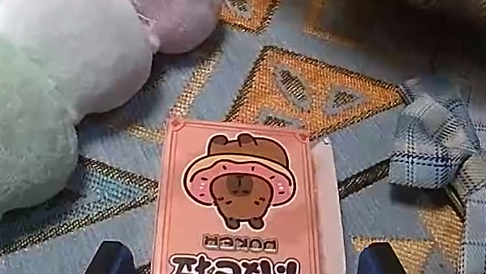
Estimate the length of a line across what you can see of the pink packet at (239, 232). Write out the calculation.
Physical span ≈ 4.0 cm
Endpoints: (156, 229), (318, 236)
Span in pixels = √((318 − 156)² + (236 − 229)²) = 162 px
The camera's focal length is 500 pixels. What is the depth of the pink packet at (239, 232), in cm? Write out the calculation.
Distance from the camera = focal length × physical span / span in pixels = 500 × 4.0 / 162 = 12.3 cm
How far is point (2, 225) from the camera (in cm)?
12.7
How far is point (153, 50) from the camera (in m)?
0.157
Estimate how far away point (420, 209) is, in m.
0.154
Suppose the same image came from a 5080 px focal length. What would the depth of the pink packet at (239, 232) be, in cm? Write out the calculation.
Distance from the camera = focal length × physical span / span in pixels = 5080 × 4.0 / 162 = 125.4 cm
